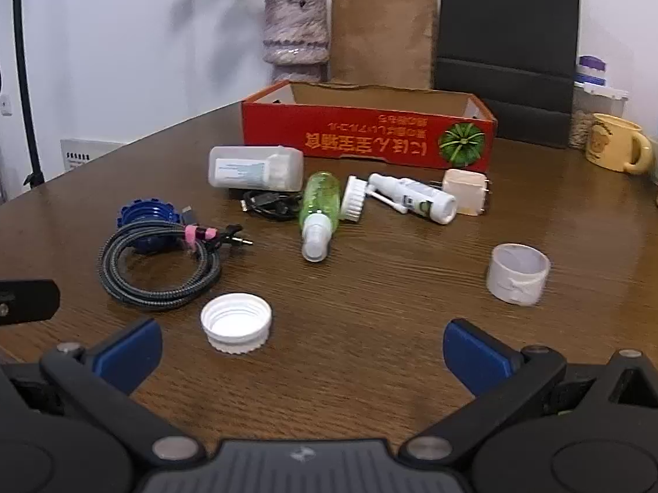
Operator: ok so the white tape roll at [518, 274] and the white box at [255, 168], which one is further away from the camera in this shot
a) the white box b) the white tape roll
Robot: a
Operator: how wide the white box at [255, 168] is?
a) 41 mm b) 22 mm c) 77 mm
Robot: a
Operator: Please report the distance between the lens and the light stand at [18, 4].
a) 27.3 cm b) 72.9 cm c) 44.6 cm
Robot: b
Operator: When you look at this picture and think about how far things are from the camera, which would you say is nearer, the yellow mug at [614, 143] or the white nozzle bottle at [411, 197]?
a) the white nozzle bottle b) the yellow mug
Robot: a
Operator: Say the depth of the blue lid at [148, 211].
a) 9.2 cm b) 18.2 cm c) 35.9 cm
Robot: c
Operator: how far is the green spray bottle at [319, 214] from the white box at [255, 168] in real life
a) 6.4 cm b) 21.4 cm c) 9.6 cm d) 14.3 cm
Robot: c
